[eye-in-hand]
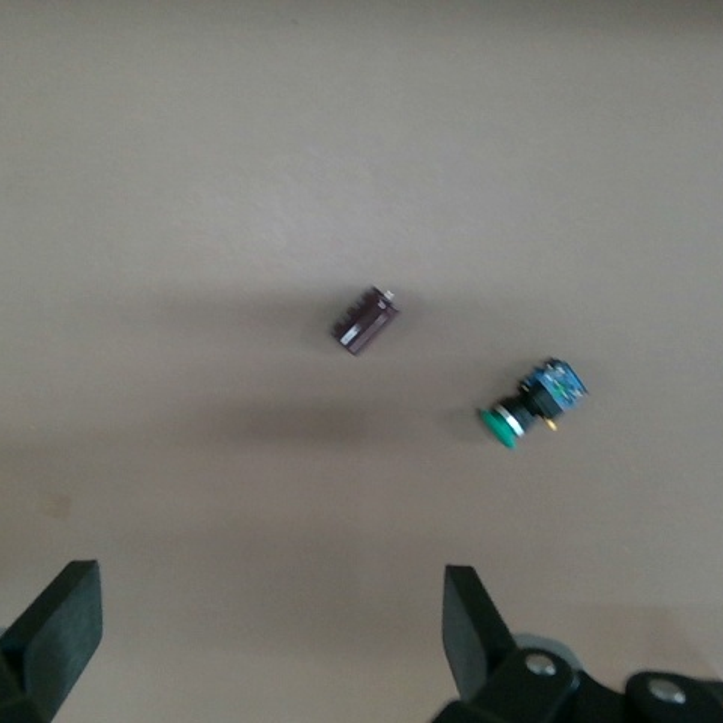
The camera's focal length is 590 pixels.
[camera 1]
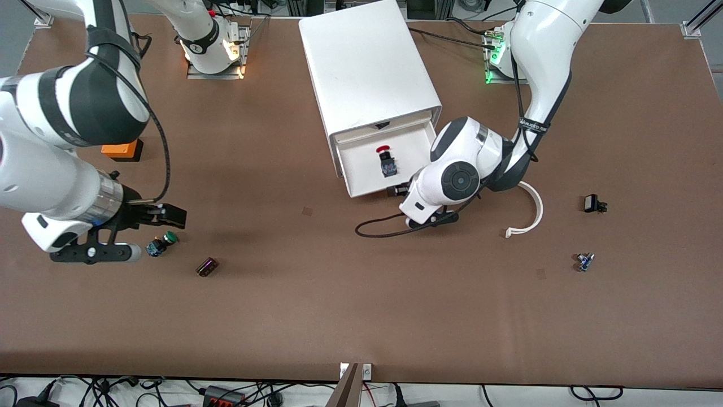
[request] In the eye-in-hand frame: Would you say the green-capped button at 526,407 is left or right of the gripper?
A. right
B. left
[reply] A
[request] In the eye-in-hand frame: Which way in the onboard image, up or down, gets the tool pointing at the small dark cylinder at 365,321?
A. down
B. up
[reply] B
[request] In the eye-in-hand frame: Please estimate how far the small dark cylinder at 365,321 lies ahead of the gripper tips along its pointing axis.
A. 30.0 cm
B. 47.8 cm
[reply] A
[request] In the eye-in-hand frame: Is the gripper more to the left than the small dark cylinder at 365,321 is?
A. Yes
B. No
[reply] A
